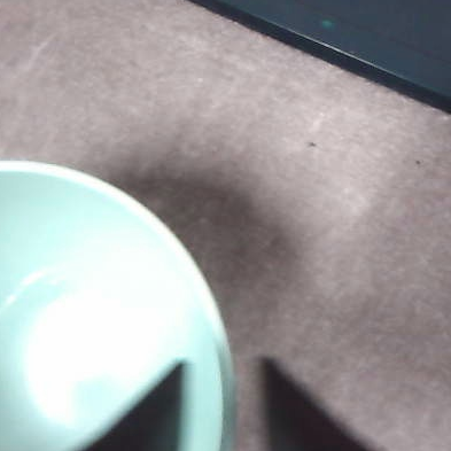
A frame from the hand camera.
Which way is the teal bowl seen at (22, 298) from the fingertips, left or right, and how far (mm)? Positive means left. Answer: 68
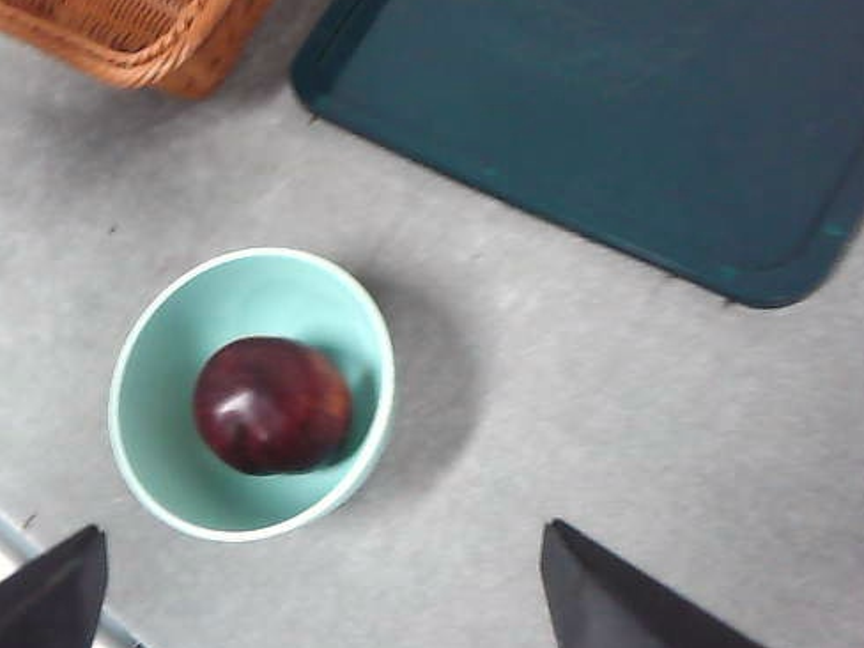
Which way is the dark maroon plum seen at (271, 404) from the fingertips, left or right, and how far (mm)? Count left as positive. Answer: 21
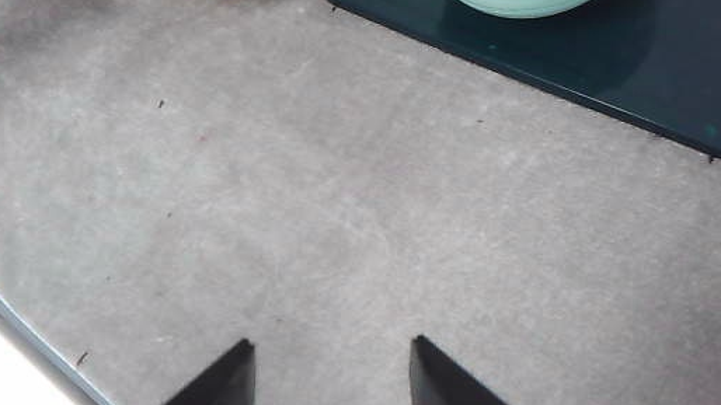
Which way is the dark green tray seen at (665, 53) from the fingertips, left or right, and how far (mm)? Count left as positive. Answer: -158
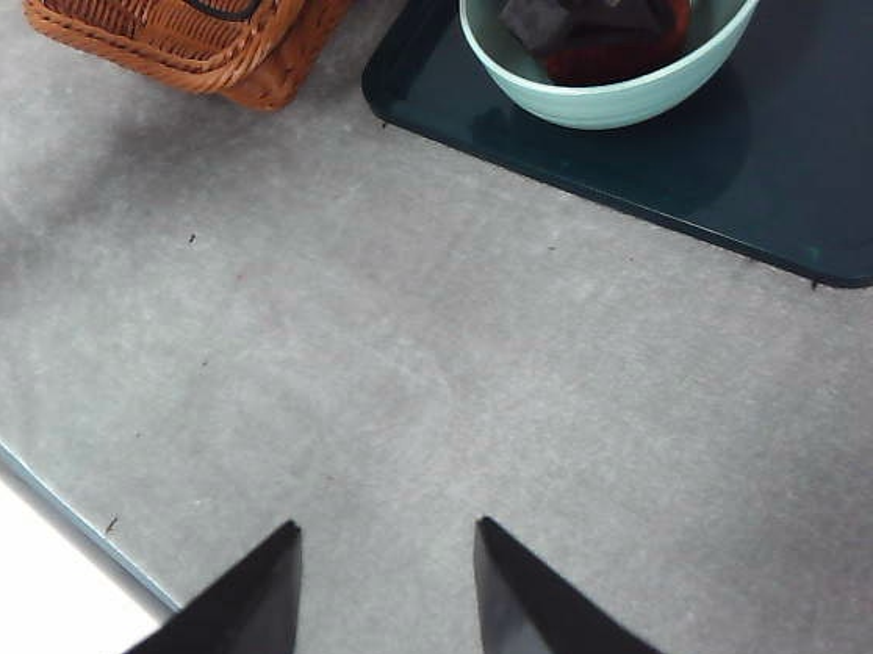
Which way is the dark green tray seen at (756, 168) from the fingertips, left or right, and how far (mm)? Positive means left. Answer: -153
